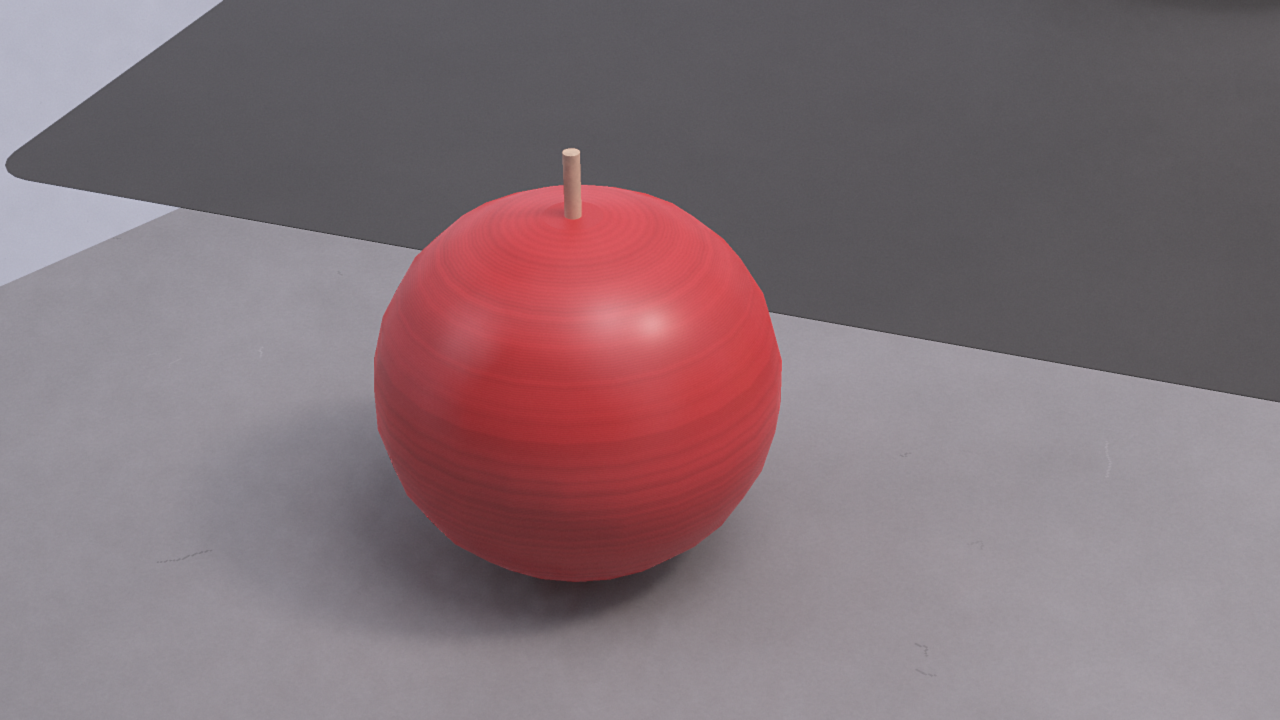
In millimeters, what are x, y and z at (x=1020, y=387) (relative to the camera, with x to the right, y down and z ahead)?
(67, 5, 364)

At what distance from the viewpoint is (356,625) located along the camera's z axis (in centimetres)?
31.0

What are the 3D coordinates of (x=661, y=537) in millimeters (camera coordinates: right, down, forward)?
(3, 26, 297)

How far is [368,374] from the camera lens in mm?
369

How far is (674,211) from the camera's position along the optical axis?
1.010 feet

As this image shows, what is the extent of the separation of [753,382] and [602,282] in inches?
1.07

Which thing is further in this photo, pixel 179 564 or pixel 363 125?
pixel 363 125

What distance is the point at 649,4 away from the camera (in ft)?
1.679

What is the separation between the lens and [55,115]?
235.8 centimetres

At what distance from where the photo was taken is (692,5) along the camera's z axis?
0.511 metres

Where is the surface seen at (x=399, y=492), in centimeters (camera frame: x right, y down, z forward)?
(-3.9, 2.2, 33.9)

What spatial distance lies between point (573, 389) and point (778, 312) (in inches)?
4.28

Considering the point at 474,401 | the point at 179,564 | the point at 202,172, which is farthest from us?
the point at 202,172

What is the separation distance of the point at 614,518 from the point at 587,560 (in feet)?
0.034

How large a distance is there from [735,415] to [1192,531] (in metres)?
0.083

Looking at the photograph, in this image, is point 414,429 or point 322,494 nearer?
point 414,429

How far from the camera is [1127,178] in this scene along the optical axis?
43.0 cm

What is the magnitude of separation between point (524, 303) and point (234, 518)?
0.247 ft

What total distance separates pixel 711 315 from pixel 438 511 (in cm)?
4.9

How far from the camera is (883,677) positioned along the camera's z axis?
0.982 feet

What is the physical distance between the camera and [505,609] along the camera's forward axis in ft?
1.027

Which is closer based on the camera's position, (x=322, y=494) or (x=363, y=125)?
(x=322, y=494)

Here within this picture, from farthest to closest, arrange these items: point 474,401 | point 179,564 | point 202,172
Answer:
point 202,172
point 179,564
point 474,401
